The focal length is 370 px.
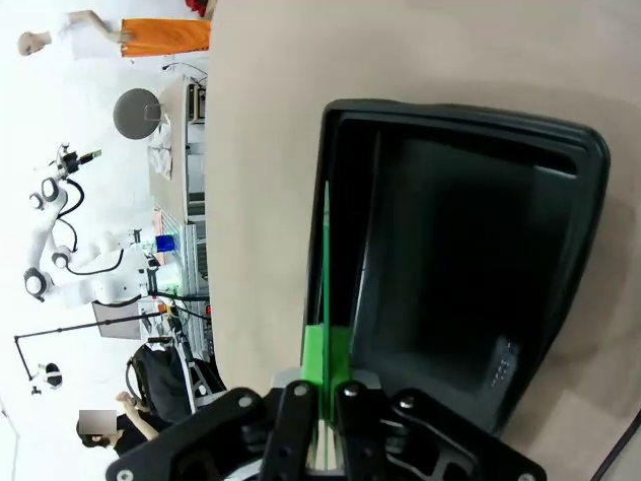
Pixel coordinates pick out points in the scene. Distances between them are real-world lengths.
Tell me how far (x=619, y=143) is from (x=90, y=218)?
2.84 metres

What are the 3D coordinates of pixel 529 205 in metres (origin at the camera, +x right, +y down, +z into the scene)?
(0.080, -0.014, 0.123)

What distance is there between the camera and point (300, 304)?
293 millimetres

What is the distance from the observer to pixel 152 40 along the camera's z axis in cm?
179.7

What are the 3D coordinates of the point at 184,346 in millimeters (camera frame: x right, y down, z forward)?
(-652, 504, 1602)

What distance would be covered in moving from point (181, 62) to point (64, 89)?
3.199 ft

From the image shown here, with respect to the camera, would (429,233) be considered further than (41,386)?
No

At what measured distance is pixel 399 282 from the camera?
192 millimetres

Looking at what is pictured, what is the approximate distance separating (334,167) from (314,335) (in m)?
0.09

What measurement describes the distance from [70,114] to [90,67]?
1.286 ft

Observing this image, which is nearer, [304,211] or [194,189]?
[304,211]

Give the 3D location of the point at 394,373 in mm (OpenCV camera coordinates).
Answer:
(43, 78, 200)

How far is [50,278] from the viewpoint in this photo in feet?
4.01

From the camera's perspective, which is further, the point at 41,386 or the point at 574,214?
the point at 41,386

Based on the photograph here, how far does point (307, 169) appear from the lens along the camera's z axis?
263mm

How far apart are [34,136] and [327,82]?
2.80 metres

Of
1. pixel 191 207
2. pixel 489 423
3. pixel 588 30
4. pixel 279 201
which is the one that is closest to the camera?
pixel 588 30

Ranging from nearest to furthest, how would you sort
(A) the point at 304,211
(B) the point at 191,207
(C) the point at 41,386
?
1. (A) the point at 304,211
2. (B) the point at 191,207
3. (C) the point at 41,386

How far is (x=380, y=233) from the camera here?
0.20m

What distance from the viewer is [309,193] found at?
0.861ft

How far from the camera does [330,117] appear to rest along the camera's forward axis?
17.5 cm

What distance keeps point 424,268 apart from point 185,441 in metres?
0.13

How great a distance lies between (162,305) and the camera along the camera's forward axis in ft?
5.32
